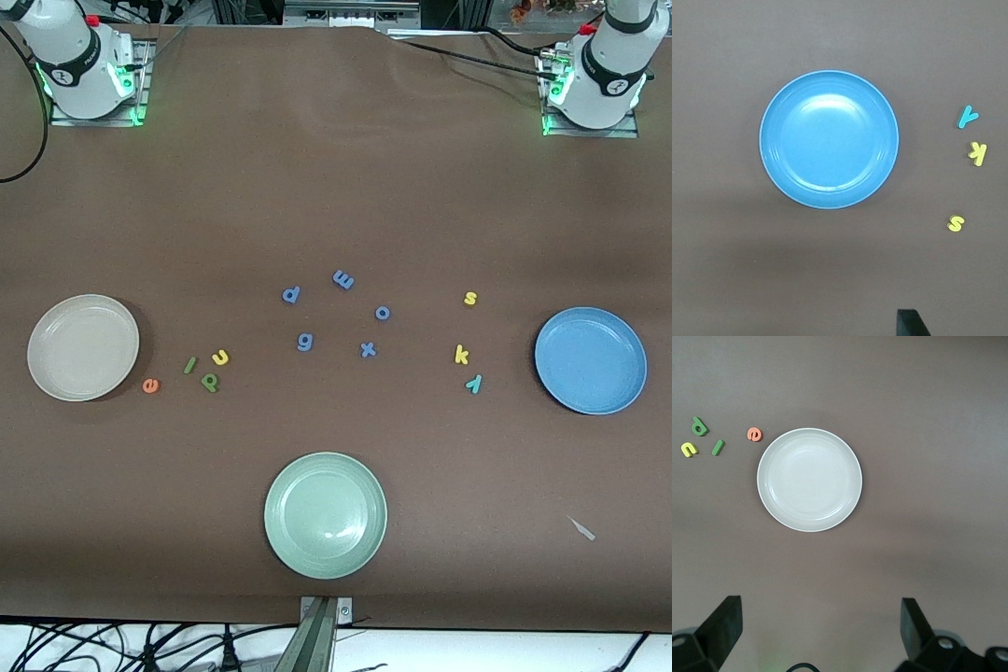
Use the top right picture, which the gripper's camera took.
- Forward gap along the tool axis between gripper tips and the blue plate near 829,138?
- ~16.5 inches
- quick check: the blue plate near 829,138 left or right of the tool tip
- right
